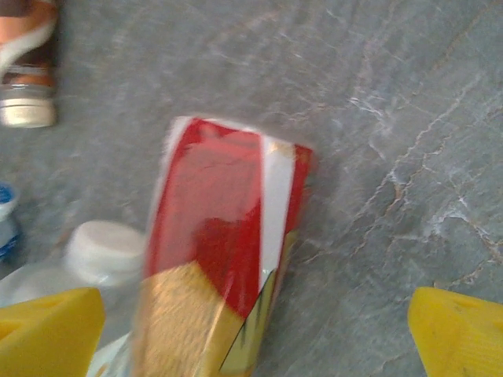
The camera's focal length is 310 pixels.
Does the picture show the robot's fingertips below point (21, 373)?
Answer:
No.
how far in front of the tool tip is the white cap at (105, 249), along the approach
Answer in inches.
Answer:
The white cap at (105, 249): 2.2 inches.
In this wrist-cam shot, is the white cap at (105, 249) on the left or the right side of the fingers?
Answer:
It's left for the white cap at (105, 249).
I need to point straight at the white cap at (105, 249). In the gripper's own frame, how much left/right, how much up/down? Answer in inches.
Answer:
Go 3.0 inches left and 0.9 inches down.
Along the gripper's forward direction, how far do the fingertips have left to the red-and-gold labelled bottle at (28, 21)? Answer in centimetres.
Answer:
18.7 centimetres.
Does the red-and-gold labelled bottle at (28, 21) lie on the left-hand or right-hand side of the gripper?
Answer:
Going by the photo, left.
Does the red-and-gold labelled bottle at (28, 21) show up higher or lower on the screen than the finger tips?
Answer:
In the picture, the red-and-gold labelled bottle at (28, 21) appears higher than the finger tips.
